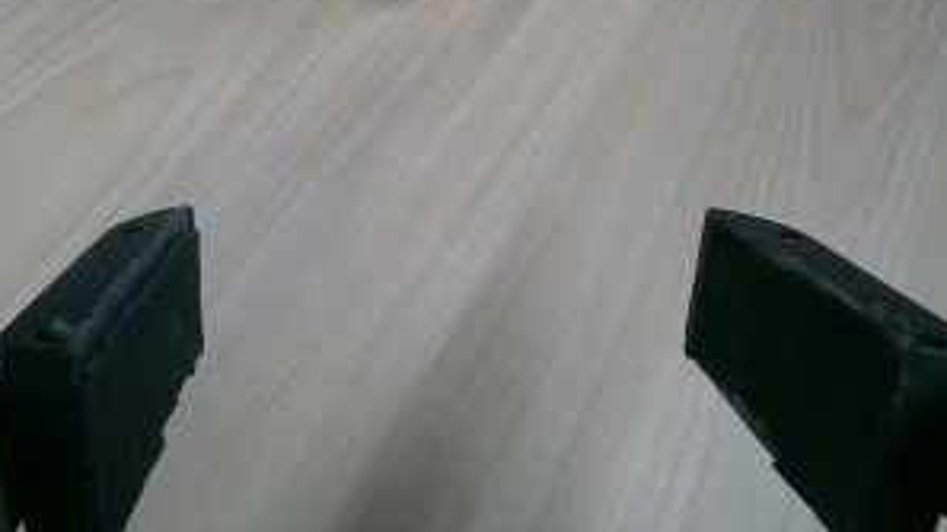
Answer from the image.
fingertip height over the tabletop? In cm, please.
4.8
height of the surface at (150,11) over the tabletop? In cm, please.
0.0
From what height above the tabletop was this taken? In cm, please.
14.8
